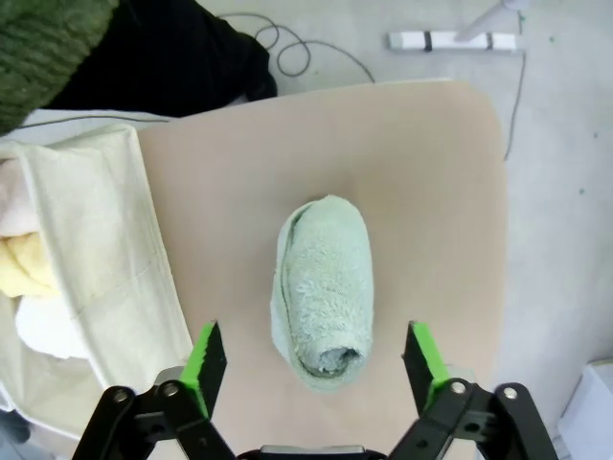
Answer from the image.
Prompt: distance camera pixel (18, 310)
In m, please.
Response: 0.316 m or so.

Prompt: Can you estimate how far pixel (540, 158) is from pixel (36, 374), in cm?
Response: Approximately 150.1 cm.

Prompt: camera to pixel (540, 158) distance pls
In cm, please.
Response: Looks like 106.8 cm.

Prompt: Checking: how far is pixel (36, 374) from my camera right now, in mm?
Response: About 323 mm.

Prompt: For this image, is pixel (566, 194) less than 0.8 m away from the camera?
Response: no

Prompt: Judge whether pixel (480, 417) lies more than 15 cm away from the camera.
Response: no

